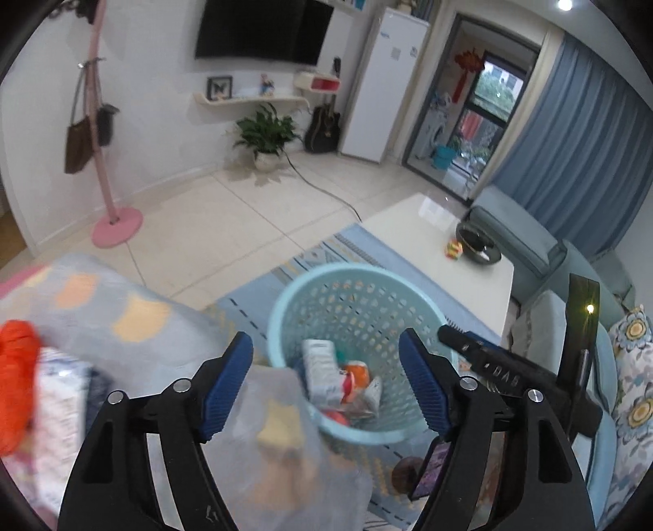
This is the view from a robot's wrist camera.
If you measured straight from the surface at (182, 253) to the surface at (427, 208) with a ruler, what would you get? 126.6 centimeters
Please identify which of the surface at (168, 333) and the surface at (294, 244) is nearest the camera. the surface at (168, 333)
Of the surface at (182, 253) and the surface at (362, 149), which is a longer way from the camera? the surface at (362, 149)
